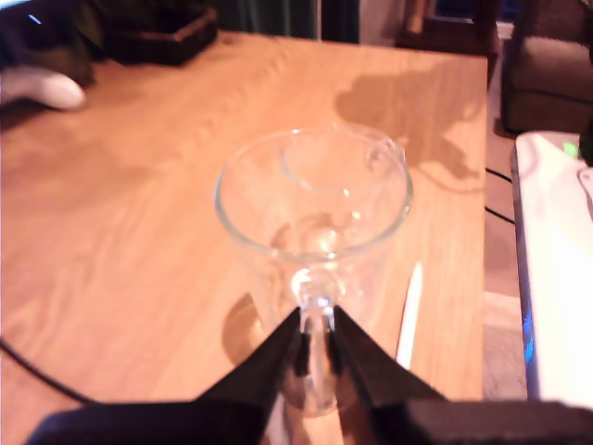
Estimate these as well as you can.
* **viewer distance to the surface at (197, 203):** 36.1 cm.
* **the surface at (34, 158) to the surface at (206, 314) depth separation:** 13.6 cm.
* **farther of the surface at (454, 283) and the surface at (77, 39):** The surface at (77, 39).
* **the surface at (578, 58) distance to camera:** 158.0 cm.
